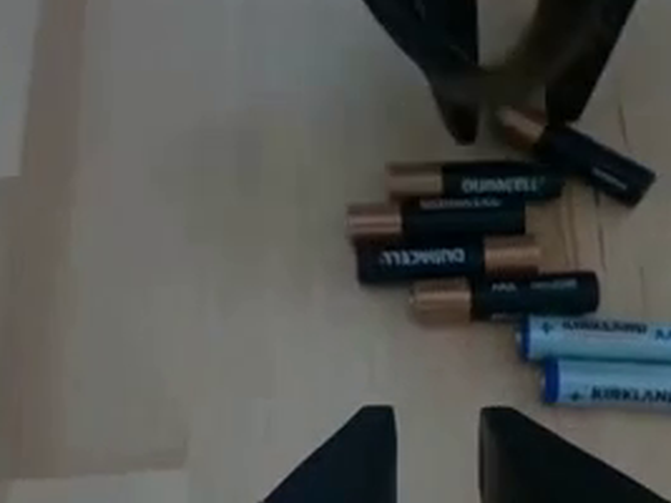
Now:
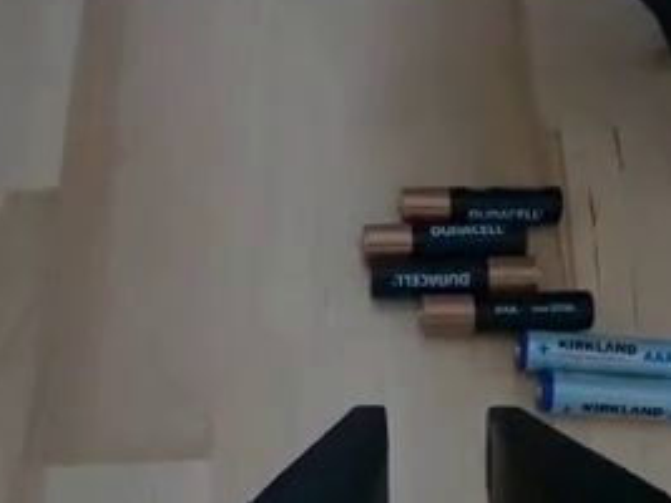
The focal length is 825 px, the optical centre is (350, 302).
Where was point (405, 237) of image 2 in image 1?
[394, 218]
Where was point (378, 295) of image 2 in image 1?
[365, 280]
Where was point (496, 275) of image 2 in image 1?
[492, 256]
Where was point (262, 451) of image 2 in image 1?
[242, 459]
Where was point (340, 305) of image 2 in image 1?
[324, 294]
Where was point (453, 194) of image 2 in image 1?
[445, 172]
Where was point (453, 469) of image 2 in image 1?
[451, 473]
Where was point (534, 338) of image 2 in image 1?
[535, 322]
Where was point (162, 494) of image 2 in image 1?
out of view
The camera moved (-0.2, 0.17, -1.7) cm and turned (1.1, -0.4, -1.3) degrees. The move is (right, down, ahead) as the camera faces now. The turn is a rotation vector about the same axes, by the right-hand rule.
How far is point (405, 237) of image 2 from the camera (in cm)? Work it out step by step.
Match in image 1: (394, 218)
Lens distortion: small
Without the rotation = (394, 218) rotated by (-1.1, 0.4, 1.3) degrees = (401, 235)
Shift in x = 401 − 405 = -4 px, too small to triangulate
Depth ≈ 21.4 cm
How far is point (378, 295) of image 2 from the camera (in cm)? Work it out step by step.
Match in image 1: (365, 280)
Lens distortion: small
Without the rotation = (365, 280) rotated by (-1.1, 0.4, 1.3) degrees = (371, 296)
Shift in x = 371 − 378 = -7 px, too small to triangulate
Depth ≈ 21.1 cm
